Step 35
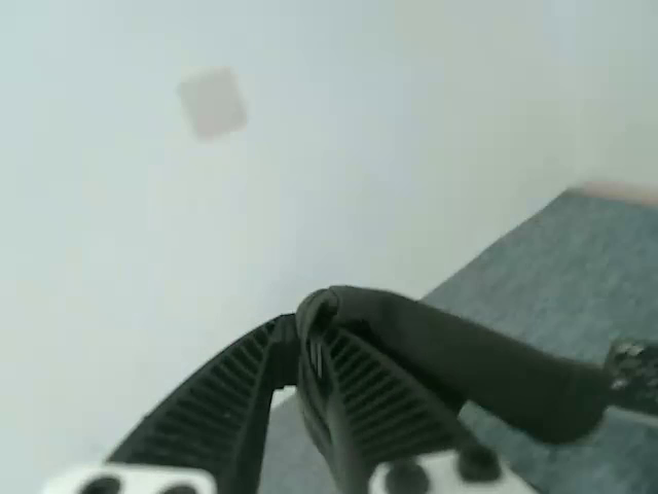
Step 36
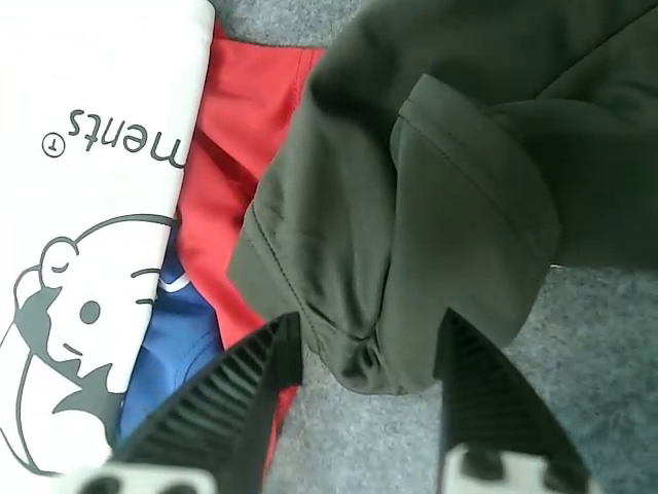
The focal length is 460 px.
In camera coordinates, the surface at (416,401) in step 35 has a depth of 93 mm.
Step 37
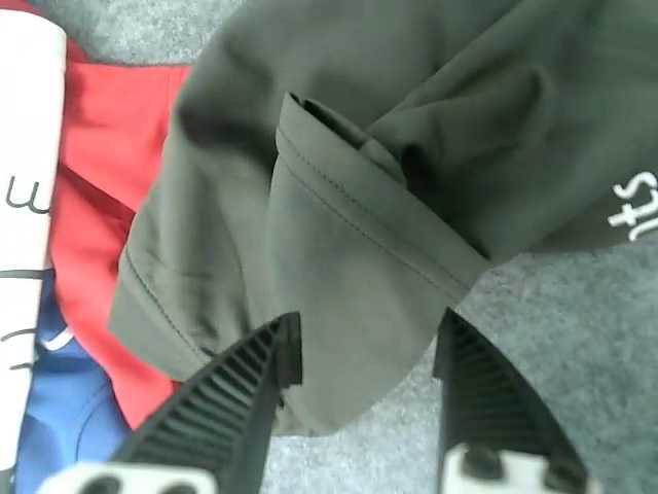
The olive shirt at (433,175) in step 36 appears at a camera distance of 168 mm.
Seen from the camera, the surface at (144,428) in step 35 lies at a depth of 87 mm.
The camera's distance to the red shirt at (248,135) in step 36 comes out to 222 mm.
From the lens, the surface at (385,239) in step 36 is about 193 mm away.
